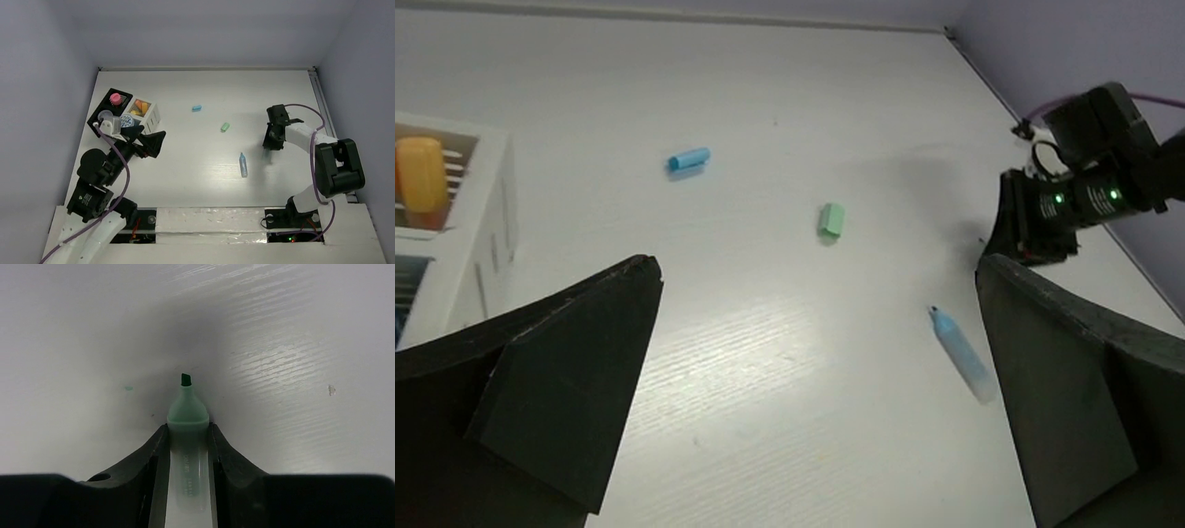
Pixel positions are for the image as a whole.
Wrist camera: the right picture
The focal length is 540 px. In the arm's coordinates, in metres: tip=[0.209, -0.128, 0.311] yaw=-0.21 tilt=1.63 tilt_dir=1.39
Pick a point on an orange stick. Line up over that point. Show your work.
Orange stick: at (420, 173)
Spot straight below the gripper: (655, 516)
Offset right in the picture ≈ -0.190 m
Offset up in the picture ≈ 0.145 m
Picture right, in the arm's axes = (cos(yaw), sin(yaw)) = (cos(-0.21), sin(-0.21)) = (0.978, -0.208)
Picture up, in the arm's axes = (-sin(yaw), cos(yaw)) = (0.208, 0.978)
Move = offset right × picture right + offset up × picture up = -0.190 × (0.978, -0.208) + 0.145 × (0.208, 0.978) = (-0.156, 0.181) m
Target = tip + move = (0.209, -0.128) + (-0.156, 0.181) = (0.053, 0.053) m
Distance to move = √((-0.156)² + 0.181²) = 0.239 m
Lined up before the move (within 0.02 m)? 0.239 ≥ 0.02, so no
